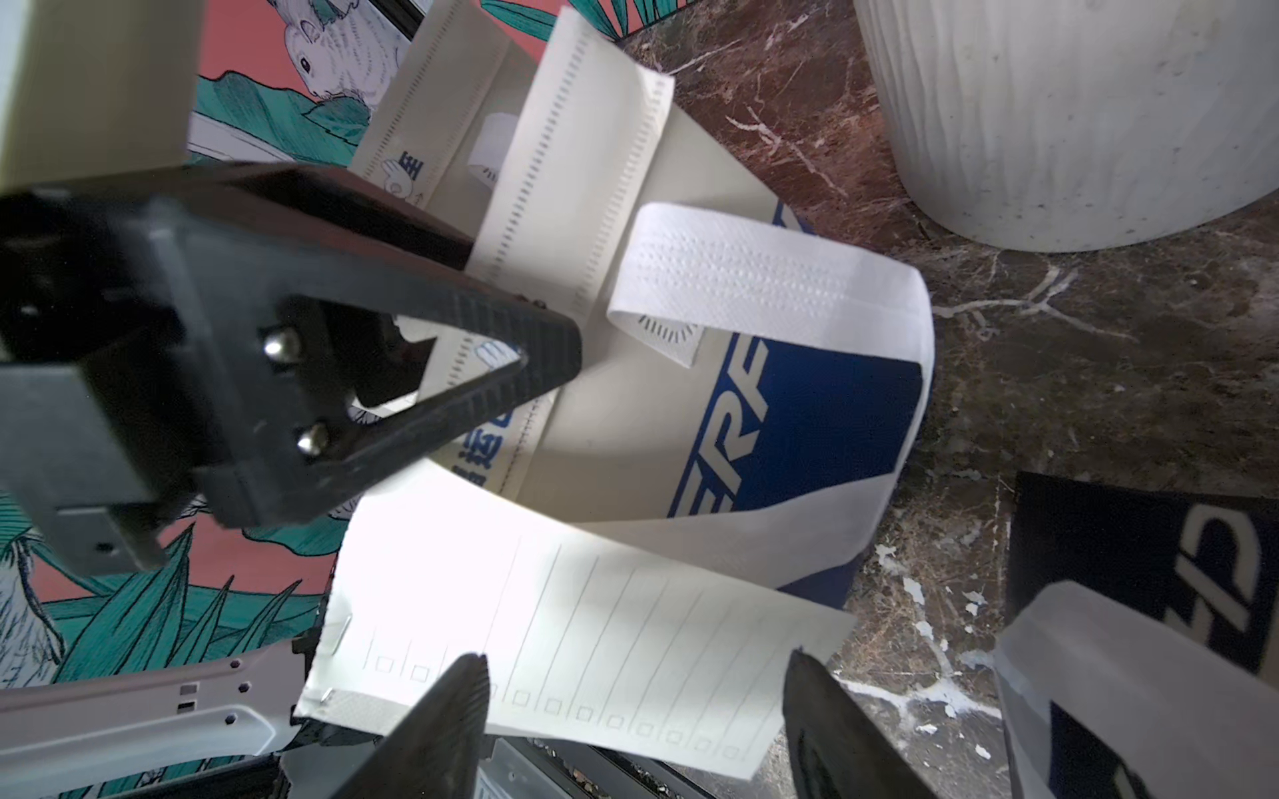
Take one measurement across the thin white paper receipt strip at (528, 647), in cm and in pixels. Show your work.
True size ≈ 14.3 cm
Opposite edges: (335, 576), (773, 737)
Size in the image = √((773 − 335)² + (737 − 576)²) = 467 px
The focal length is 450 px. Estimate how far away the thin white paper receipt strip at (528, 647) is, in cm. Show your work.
Distance = focal length × true size / size in the image = 450 × 14.3 / 467 = 13.8 cm
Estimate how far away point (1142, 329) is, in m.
0.242
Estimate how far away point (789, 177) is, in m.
0.393
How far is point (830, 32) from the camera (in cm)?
40.6
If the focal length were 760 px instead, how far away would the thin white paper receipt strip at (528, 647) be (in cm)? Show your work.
Distance = focal length × true size / size in the image = 760 × 14.3 / 467 = 23.3 cm
